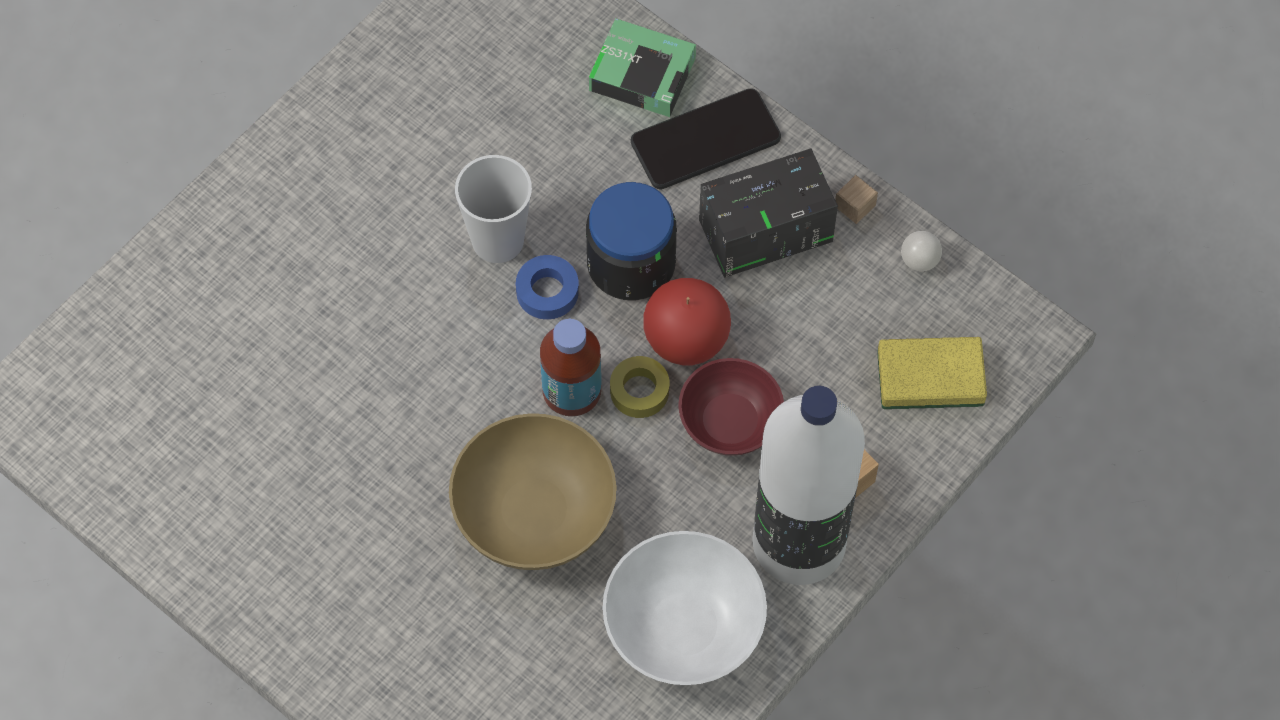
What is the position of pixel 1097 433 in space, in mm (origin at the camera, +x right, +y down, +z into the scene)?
(547, 88, 3386)

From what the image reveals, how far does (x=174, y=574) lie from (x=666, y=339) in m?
0.511

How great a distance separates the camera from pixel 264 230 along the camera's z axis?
9.181 ft

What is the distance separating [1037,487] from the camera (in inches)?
132.11

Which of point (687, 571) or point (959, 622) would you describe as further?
point (959, 622)

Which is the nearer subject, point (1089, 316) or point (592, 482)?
point (592, 482)

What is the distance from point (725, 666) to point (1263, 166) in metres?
1.309

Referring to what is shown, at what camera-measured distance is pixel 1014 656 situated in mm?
3264

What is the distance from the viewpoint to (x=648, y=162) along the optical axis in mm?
2824

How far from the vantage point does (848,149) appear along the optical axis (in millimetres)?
3555

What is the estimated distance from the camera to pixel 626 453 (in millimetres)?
2695

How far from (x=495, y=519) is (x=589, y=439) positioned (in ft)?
0.383

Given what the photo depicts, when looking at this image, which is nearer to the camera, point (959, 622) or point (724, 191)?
point (724, 191)

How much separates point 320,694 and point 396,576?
0.436ft

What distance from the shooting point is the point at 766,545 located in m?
2.592

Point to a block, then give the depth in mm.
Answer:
[856, 199], 2782 mm

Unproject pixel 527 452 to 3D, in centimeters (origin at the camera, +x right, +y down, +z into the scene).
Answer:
(-10.7, 8.8, 268.1)

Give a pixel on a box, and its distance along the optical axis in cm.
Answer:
(642, 67), 284.9 cm

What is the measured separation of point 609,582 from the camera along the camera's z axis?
258.6 centimetres
